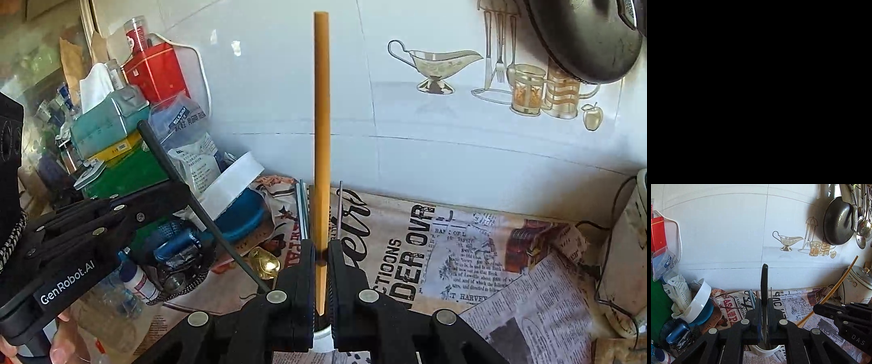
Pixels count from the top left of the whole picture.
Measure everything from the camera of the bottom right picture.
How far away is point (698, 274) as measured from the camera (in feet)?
1.34

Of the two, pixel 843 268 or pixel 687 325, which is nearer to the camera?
pixel 687 325

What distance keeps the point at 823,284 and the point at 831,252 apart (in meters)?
0.21

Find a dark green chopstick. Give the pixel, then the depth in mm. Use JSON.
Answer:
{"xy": [764, 284], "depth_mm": 128}

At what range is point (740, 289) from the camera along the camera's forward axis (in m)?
0.48

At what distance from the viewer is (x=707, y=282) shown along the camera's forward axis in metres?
0.44

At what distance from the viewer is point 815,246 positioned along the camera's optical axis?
41.9 centimetres

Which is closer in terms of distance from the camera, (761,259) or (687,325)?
(687,325)

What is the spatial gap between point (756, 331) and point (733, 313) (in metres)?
0.40

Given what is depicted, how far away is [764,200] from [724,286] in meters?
0.39

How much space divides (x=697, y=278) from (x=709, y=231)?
223mm

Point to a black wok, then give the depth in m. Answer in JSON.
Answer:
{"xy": [838, 223], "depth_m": 0.287}

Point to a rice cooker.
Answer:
(858, 286)

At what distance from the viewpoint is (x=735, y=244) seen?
1.212 ft

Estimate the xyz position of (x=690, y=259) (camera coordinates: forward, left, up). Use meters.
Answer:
(0.364, 0.295, 0.062)

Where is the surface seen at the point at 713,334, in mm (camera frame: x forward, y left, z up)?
(64, 37, -45)

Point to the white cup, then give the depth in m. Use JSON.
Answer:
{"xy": [767, 352], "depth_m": 0.228}

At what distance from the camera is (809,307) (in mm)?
480

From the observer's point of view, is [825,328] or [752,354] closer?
[752,354]

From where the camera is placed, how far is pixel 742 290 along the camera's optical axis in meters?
0.49

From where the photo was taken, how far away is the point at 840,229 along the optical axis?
1.004 ft
